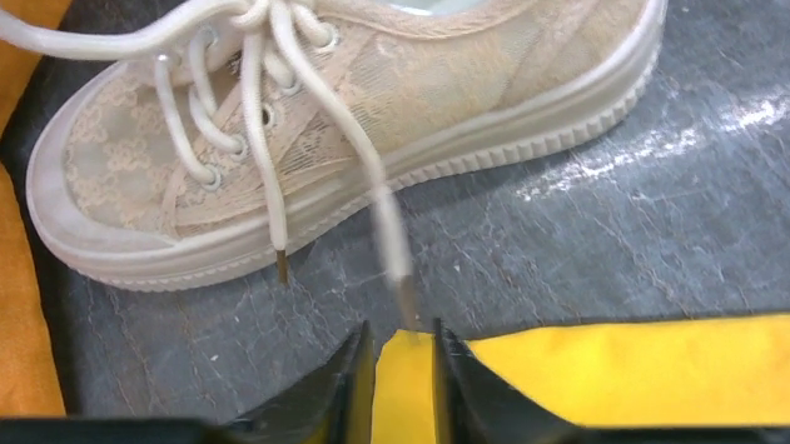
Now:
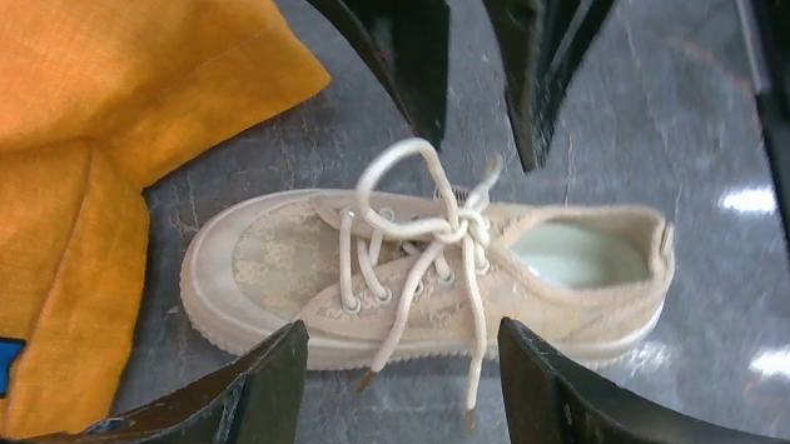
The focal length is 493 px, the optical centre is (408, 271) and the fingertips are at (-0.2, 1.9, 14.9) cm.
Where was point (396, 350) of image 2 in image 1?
[295, 213]
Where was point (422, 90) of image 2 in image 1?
out of view
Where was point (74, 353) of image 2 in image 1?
out of view
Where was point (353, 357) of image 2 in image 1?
[260, 240]
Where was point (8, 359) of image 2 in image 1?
out of view
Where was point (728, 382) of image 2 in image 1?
out of view
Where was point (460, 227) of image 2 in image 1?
out of view
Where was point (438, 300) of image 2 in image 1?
[296, 120]
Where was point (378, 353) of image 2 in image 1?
[270, 225]
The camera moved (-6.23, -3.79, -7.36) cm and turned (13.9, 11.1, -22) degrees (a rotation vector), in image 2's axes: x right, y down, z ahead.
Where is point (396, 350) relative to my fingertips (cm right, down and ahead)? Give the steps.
Same point in image 1: (295, 213)
Lens distortion: small
Without the rotation = (295, 213) rotated by (-13.9, -11.1, 22) degrees = (201, 271)
Parallax in x = 201 - 396 = -195 px
Pixels from centre = 201 - 408 = -207 px
Depth = (focal length · move right - pixels from centre · move ahead) / parallax = (493 · (-6.23) - (-207) · (-7.36)) / (-195) = (-3071.39 - 1523.52) / (-195) = -4594.91 / (-195) = 23.6 cm
Right of the camera = (x - centre x) · depth / focal length = (396 - 408) · 23.6 / 493 = -0.6 cm
Down from the camera = (y - centre y) · depth / focal length = (350 - 271) · 23.6 / 493 = 3.8 cm
Offset = (right, down, depth) - fingertips = (-0.6, 3.8, 23.6) - (-0.2, 1.9, 14.9) = (-0.4, 1.9, 8.7) cm
Is that point where the fingertips would close? no
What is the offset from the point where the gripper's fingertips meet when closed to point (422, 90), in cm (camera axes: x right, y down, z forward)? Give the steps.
Same point in image 1: out of view, so can't triangulate
Estimated depth ≈ 21.4 cm
Right of the camera = (x - centre x) · depth / focal length = (422 - 408) · 21.4 / 493 = 0.6 cm
Down from the camera = (y - centre y) · depth / focal length = (90 - 271) · 21.4 / 493 = -7.9 cm
Offset = (right, down, depth) - fingertips = (0.6, -7.9, 21.4) - (-0.2, 1.9, 14.9) = (0.8, -9.8, 6.5) cm
Is that point where the fingertips would close? no
